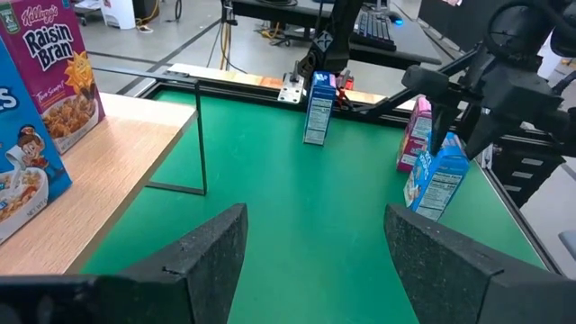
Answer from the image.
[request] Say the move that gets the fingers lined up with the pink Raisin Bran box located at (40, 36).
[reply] left: 201 mm, up: 72 mm
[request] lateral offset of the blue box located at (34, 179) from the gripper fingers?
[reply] left: 185 mm
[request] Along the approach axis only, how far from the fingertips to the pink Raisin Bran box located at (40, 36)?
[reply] 143 mm
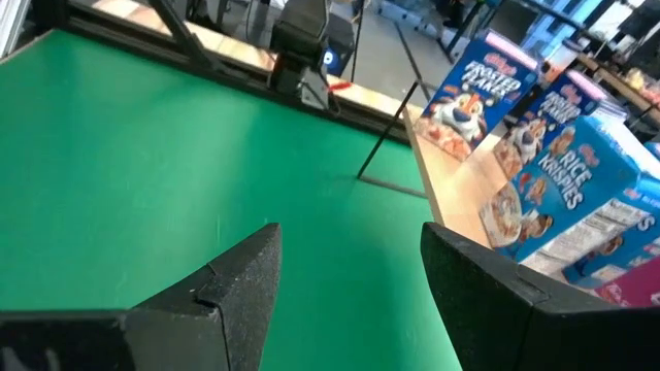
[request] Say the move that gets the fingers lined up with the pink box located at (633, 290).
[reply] right: 192 mm, down: 88 mm
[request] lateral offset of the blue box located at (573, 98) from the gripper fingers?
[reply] right: 248 mm
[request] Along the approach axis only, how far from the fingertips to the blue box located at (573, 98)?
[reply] 262 mm
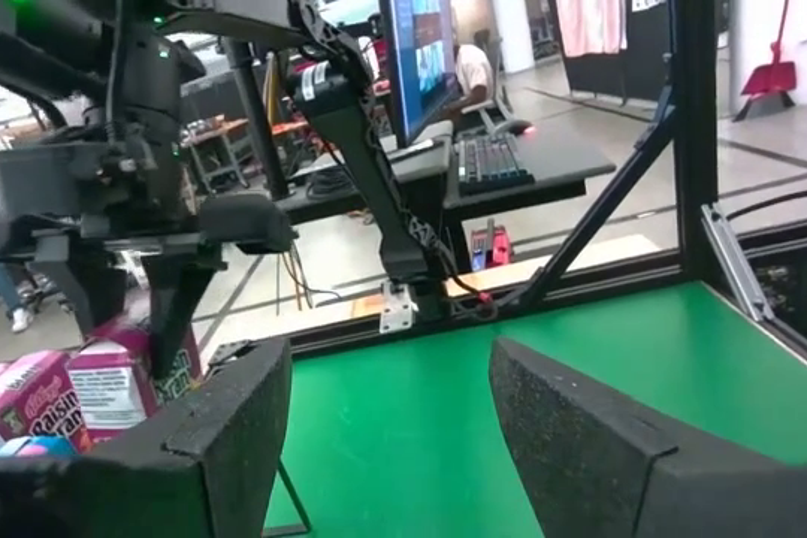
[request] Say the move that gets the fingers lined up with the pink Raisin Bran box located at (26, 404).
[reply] left: 211 mm, down: 123 mm
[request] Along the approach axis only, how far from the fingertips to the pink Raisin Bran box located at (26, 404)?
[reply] 155 mm
